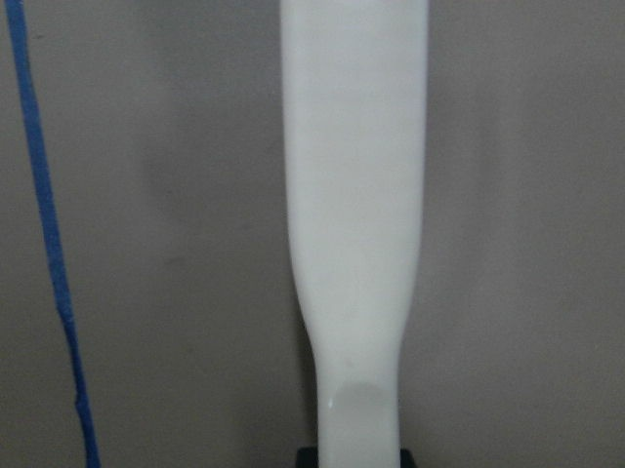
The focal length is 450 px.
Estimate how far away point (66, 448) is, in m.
0.292
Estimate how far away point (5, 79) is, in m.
0.253
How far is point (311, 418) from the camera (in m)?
0.288
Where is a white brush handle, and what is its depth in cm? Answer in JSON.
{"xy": [354, 54], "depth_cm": 13.5}
